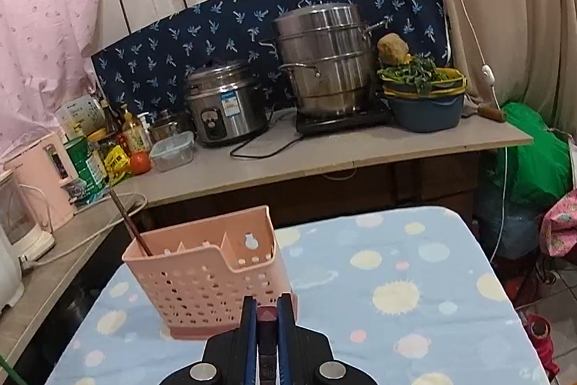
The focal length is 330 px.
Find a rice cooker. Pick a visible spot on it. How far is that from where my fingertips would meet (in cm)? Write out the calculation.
Where the fingertips would meet: at (270, 316), depth ≈ 12.9 cm
Rice cooker: at (226, 100), depth ≈ 99.0 cm
Forward = object depth − fingertip depth = 99.0 − 12.9 = 86.1 cm
Right of the fingertips ≈ -13.3 cm
Down from the fingertips ≈ -42.7 cm
Straight-line distance = √(forward² + right² + down²) = √(86.1² + (-13.3)² + (-42.7)²) = 97.0 cm
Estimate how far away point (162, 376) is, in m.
0.39
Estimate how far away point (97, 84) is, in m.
1.27
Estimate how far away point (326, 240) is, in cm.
55.9
